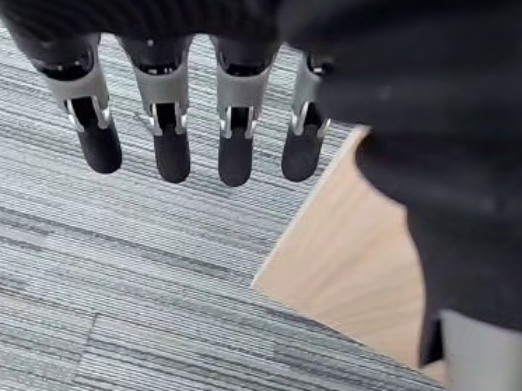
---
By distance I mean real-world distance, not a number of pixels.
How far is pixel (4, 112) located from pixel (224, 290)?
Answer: Roughly 40.3 cm in a straight line.
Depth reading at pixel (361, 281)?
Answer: About 34.3 cm from the camera.
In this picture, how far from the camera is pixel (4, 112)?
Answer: Estimated at 59.6 cm.
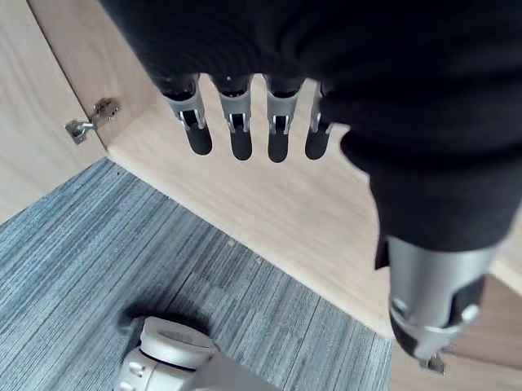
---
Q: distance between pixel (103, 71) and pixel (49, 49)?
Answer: That's roughly 9.9 cm.
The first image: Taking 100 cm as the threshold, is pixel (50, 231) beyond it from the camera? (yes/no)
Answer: no
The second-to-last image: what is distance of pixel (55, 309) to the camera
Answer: Pixel (55, 309) sits about 48.4 cm away.
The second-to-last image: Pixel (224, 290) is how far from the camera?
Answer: Around 53.7 cm.
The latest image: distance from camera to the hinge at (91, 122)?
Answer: Somewhere near 44.3 cm.
